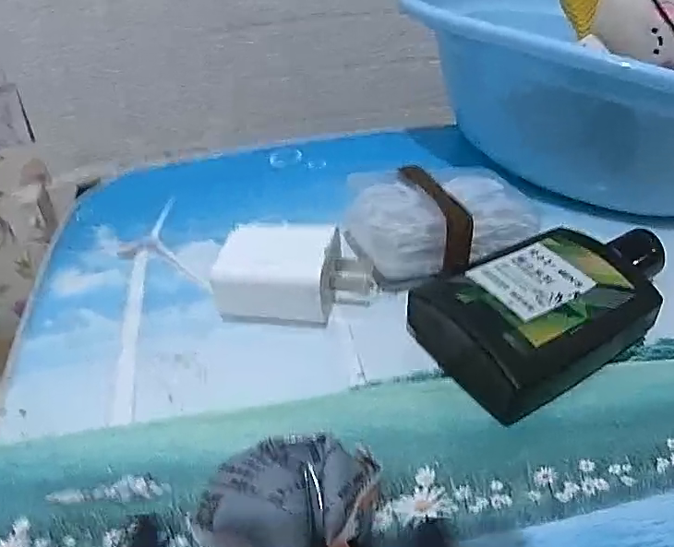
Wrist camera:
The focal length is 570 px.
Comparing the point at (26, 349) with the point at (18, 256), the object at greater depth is the point at (18, 256).
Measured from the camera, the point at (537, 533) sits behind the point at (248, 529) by 2.7 cm.
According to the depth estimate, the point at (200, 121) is 76.2 cm from the camera.
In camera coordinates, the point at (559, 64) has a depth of 22.2 cm.
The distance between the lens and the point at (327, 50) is 73.4 cm.
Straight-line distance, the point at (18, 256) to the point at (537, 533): 90.0 cm.
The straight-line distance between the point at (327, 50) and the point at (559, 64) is 56.4 cm.
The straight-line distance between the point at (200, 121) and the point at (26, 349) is 59.3 cm.
